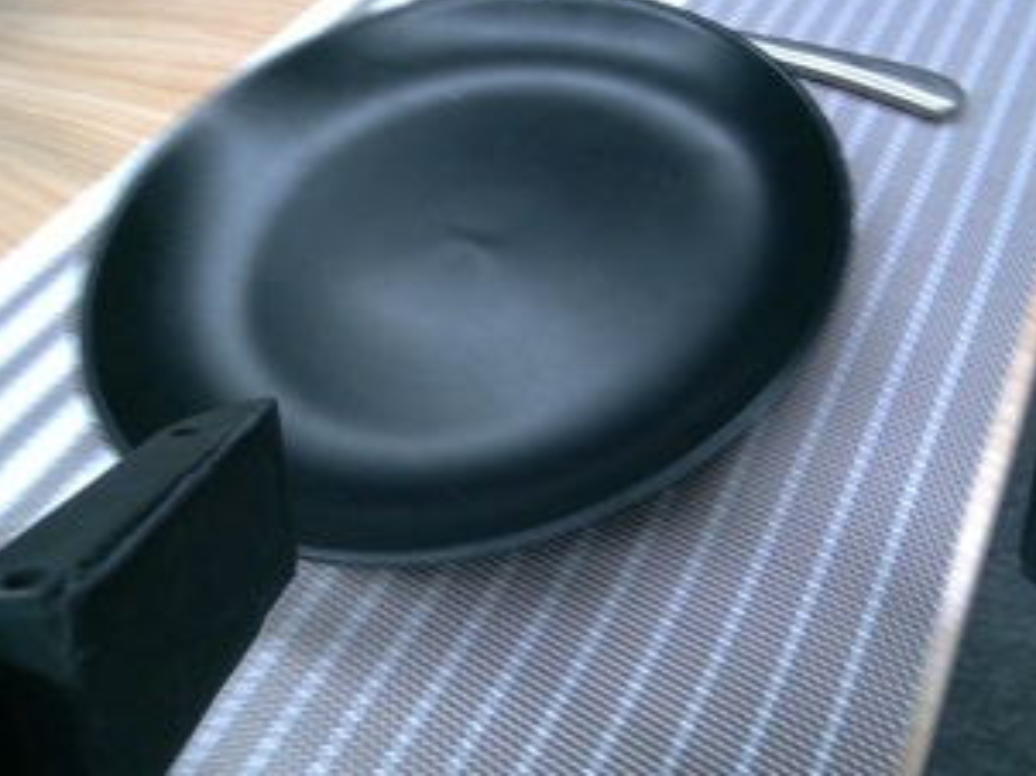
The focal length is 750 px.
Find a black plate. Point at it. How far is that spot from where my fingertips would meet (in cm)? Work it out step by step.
Where the fingertips would meet: at (647, 407), depth ~ 11.2 cm
Black plate: at (475, 238), depth ~ 22.8 cm
Forward = object depth - fingertip depth = 22.8 - 11.2 = 11.6 cm
Right of the fingertips ~ -4.4 cm
Down from the fingertips ~ -4.5 cm
Distance = sqrt(forward**2 + right**2 + down**2) = sqrt(11.6**2 + (-4.4)**2 + (-4.5)**2) = 13.2 cm
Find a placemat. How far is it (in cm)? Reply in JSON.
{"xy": [718, 636], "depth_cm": 16.1}
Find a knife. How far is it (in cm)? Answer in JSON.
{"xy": [914, 90], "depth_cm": 25.1}
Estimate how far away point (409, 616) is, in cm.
17.0
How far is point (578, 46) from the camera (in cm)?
26.2
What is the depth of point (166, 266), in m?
0.217
